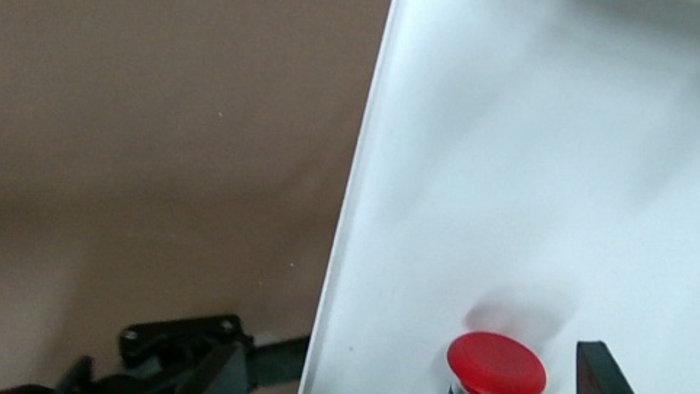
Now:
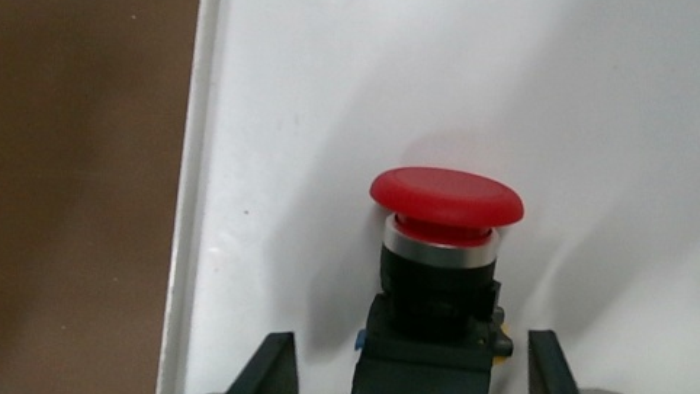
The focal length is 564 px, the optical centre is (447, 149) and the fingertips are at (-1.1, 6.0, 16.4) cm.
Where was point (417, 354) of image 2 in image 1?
out of view
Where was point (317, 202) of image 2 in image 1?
[401, 343]
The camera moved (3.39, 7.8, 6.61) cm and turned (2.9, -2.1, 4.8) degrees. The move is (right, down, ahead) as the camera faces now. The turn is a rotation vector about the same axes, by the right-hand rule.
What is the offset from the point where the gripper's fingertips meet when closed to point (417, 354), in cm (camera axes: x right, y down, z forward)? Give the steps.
Same point in image 1: out of view, so can't triangulate
Depth by eye ≈ 13.4 cm
Right of the camera = (x - centre x) · depth / focal length = (417 - 447) · 13.4 / 564 = -0.7 cm
Down from the camera = (y - centre y) · depth / focal length = (354 - 149) · 13.4 / 564 = 4.9 cm
From the fingertips = (right, down, depth) - fingertips = (-0.7, 4.9, 13.4) - (-1.1, 6.0, 16.4) = (0.4, -1.1, -3.0) cm
Would the fingertips close on that exact spot? maybe
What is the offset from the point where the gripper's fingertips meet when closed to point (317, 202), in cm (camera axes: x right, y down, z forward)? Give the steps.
Same point in image 1: (401, 343)
Lens distortion: small
Without the rotation = (401, 343) rotated by (-2.9, 2.1, -4.8) degrees = (439, 377)
Parallax in y = 377 - 202 = 175 px
Pixels from centre = 377 - 149 = 228 px
Depth = (focal length · move down - pixels from centre · move ahead) / parallax = (564 · 7.8 - 228 · 6.61) / 175 = (4399.2 - 1507.08) / 175 = 2892.12 / 175 = 16.5 cm
Right of the camera = (x - centre x) · depth / focal length = (317 - 447) · 16.5 / 564 = -3.8 cm
Down from the camera = (y - centre y) · depth / focal length = (202 - 149) · 16.5 / 564 = 1.6 cm
From the fingertips = (right, down, depth) - fingertips = (-3.8, 1.6, 16.5) - (-1.1, 6.0, 16.4) = (-2.7, -4.4, 0.1) cm
Would the fingertips close on that exact spot? no
